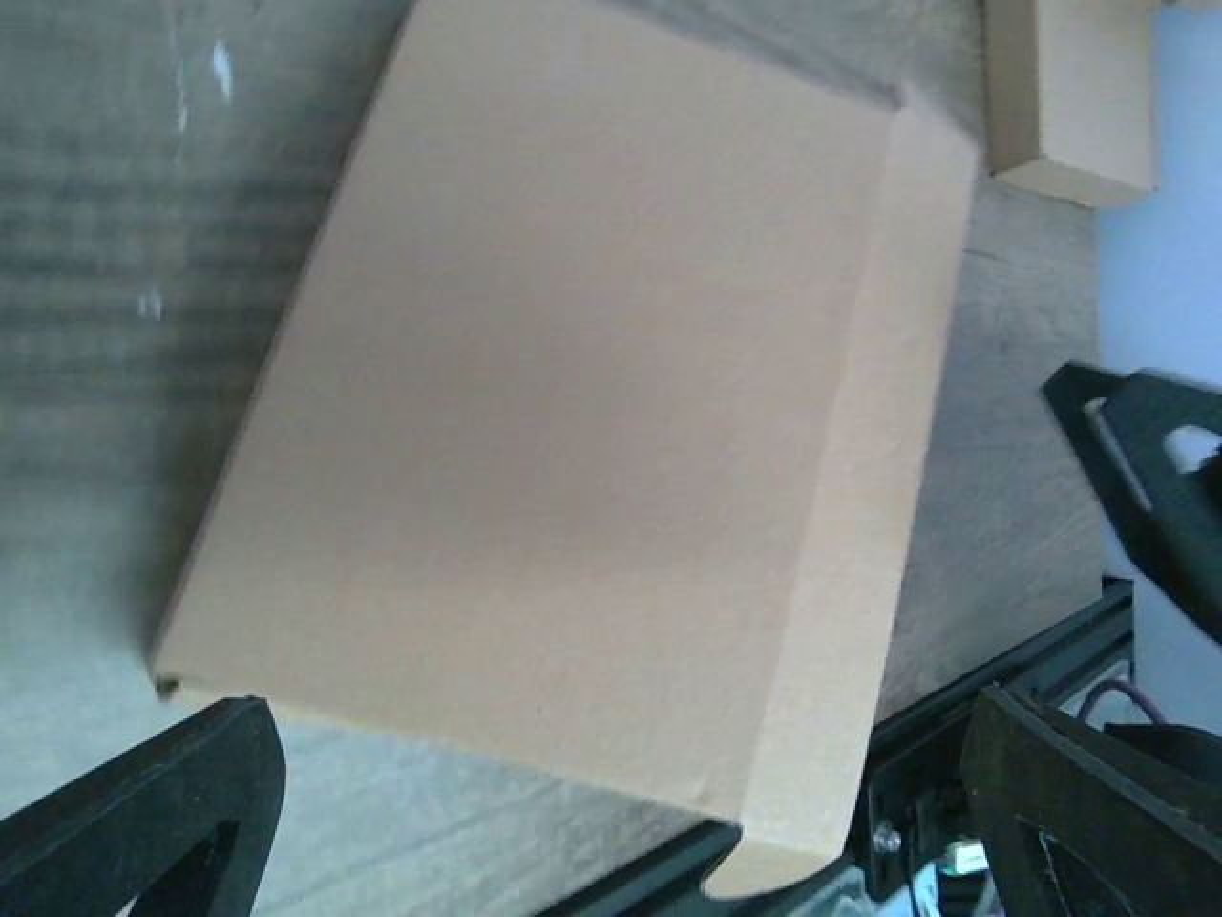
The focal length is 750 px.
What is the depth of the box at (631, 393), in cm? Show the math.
Actual size ~ 18.9 cm
Edges: (495, 756), (755, 64)
Size in pixels = sqrt((755 - 495)**2 + (756 - 64)**2) = 739 px
Depth = focal length * actual size / size in pixels = 750 * 18.9 / 739 = 19.2 cm
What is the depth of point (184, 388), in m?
0.185
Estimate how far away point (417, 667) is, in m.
0.167
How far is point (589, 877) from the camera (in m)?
0.268
